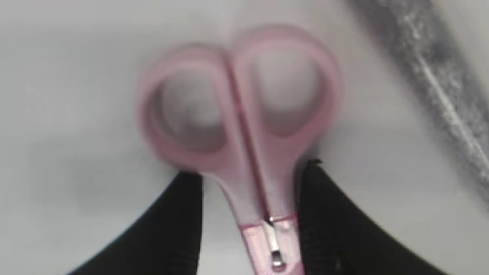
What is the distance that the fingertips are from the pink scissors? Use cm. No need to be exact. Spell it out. One centimetre
